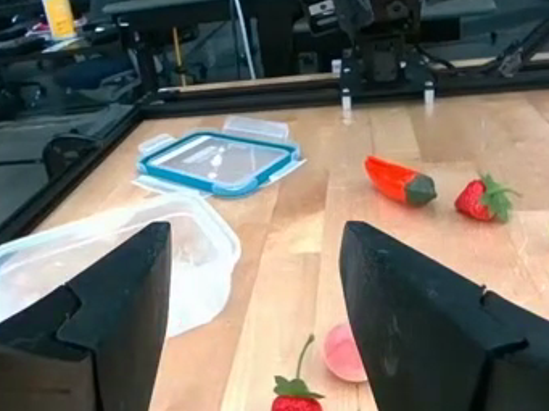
end effector lateral offset to the pink round fruit: right by 6.2 cm
EE vertical move in image to aim at the pink round fruit: down
the small strawberry at pixel (482, 203) offset from gripper (L/R): right by 20.1 cm
fingers to the pink round fruit forward along the approach axis: 14.1 cm
